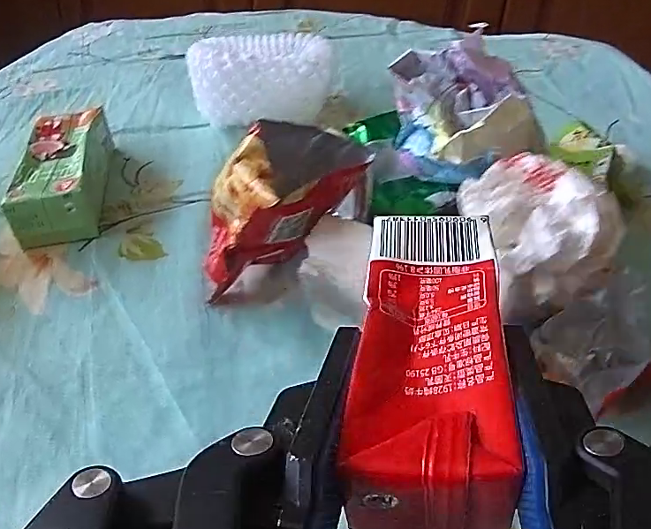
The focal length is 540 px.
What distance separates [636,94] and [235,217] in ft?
1.153

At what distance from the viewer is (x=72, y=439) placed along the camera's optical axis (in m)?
0.197

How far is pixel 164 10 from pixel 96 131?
795mm

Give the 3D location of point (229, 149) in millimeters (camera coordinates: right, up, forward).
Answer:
(-58, 67, 317)

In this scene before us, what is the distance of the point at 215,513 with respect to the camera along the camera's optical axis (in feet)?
0.226

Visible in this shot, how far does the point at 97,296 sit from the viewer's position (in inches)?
9.69

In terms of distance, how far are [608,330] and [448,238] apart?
9.2cm

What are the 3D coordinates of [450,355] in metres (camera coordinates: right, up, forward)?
(0.023, -0.018, 0.101)

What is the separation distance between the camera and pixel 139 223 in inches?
10.94

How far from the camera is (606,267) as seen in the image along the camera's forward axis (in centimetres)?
18.0

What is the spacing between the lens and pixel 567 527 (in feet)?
0.212

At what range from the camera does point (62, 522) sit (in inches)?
2.63

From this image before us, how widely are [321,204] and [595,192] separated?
0.346 ft

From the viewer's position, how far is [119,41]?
0.560 m

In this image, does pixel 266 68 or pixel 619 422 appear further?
pixel 266 68

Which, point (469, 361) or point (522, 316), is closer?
point (469, 361)

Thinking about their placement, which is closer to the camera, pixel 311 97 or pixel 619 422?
pixel 619 422

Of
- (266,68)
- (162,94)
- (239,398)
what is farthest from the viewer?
(162,94)

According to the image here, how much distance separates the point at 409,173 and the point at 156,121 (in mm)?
179

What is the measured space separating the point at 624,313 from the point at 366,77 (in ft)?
0.870

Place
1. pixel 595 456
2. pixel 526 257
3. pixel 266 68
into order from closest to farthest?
pixel 595 456
pixel 526 257
pixel 266 68

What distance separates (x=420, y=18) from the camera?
88.5cm

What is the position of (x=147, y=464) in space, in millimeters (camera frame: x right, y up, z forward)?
(-70, -77, 192)
